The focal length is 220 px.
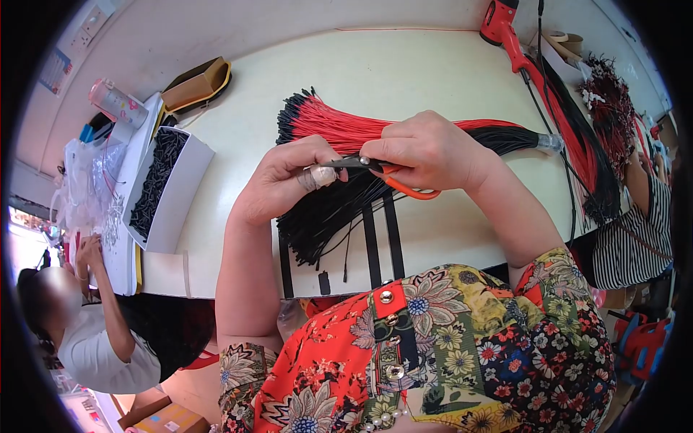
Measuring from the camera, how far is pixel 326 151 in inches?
7.65

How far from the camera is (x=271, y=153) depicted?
7.60 inches

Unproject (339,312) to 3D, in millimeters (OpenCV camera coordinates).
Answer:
(-12, 110, 242)

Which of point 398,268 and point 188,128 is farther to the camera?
point 188,128

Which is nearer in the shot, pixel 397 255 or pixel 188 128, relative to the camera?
pixel 397 255

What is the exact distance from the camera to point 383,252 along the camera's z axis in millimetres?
306

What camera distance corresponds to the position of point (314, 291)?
30.3cm

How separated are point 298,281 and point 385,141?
0.226m

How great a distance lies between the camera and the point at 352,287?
0.299 metres

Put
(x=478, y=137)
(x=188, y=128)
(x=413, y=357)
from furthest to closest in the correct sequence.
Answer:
(x=188, y=128) → (x=478, y=137) → (x=413, y=357)

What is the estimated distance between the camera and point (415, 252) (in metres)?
0.303

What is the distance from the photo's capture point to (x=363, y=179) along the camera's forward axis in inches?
12.24

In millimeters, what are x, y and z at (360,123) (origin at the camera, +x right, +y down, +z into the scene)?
(17, -152, 333)

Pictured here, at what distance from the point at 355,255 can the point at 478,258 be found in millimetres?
189

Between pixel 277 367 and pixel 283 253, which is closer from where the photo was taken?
pixel 277 367

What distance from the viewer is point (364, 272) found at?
303 millimetres

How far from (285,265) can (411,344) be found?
215mm

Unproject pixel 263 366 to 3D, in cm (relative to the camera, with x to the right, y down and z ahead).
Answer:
(-10.4, 17.8, 20.8)

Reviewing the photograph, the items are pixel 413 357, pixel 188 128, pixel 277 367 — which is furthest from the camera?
pixel 188 128

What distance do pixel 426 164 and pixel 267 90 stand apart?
38.1cm

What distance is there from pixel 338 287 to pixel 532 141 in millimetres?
424

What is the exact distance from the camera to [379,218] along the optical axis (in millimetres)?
315

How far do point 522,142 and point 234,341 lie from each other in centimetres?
55.2
